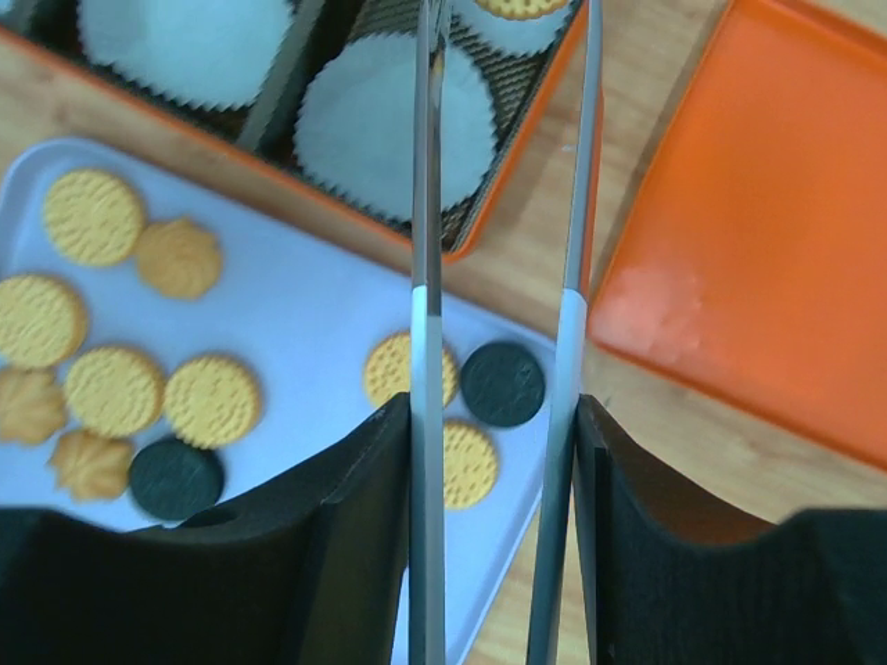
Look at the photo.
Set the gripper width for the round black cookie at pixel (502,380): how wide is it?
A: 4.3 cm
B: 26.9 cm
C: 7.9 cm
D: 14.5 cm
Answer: A
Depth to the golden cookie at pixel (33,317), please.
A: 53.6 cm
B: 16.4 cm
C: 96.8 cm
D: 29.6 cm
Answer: D
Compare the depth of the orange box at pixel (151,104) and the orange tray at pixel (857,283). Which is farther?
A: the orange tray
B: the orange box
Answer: A
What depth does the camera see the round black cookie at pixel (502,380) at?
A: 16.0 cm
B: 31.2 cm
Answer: B
